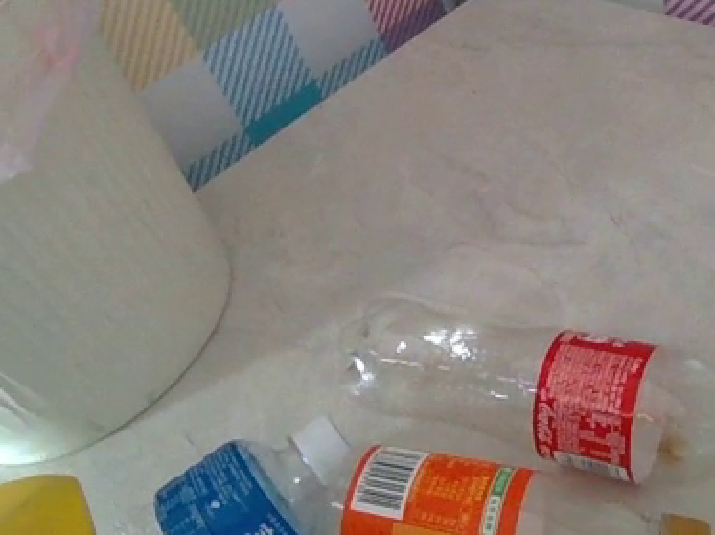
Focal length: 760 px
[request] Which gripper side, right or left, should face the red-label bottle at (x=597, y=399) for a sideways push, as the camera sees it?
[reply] right
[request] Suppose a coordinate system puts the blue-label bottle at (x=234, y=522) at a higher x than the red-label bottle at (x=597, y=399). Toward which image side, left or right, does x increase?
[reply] left
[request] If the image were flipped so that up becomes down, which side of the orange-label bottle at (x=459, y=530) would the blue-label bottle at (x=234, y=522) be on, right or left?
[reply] left
